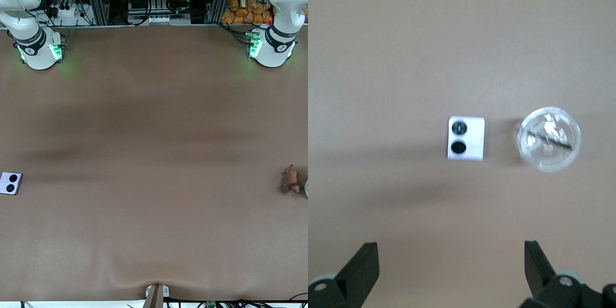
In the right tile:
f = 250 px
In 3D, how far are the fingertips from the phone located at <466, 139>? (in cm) 37.1 centimeters
